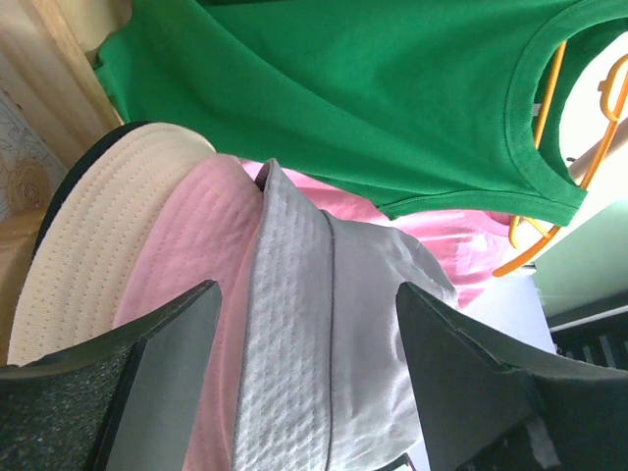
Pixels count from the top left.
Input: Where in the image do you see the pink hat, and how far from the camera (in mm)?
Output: (186,244), 181 millimetres
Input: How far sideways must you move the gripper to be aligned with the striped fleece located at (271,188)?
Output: The camera can't see the striped fleece from here.
